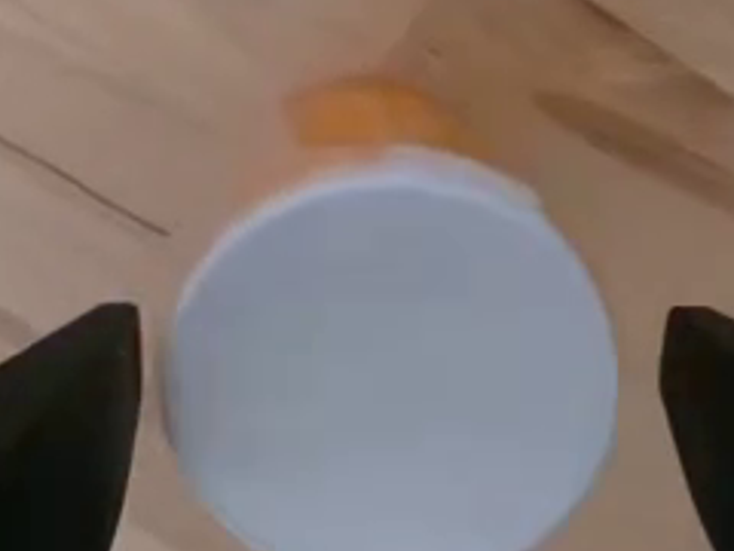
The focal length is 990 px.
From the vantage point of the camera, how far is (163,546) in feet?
0.603

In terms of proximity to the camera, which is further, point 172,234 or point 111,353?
point 172,234

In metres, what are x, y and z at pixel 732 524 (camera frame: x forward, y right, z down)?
(0.095, 0.033, 0.022)

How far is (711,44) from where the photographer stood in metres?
0.151

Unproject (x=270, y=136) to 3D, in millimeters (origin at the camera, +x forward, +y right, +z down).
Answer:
(155, -15, -22)

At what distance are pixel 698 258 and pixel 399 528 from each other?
0.086 meters

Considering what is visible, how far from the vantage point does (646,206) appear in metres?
0.161

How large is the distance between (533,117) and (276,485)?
8.0 cm

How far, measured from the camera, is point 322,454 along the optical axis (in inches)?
3.87

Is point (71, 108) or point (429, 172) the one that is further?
point (71, 108)

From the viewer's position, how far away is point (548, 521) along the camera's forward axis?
0.337 ft

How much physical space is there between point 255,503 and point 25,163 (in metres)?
0.082

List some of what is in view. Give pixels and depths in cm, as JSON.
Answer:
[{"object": "upright orange medicine bottle", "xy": [389, 356], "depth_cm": 9.5}]

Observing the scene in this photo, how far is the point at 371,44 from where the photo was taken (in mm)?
150

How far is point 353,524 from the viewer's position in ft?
0.331

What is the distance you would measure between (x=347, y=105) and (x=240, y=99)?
18mm

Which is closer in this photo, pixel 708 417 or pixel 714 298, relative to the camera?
pixel 708 417

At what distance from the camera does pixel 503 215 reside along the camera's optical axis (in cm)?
9.2
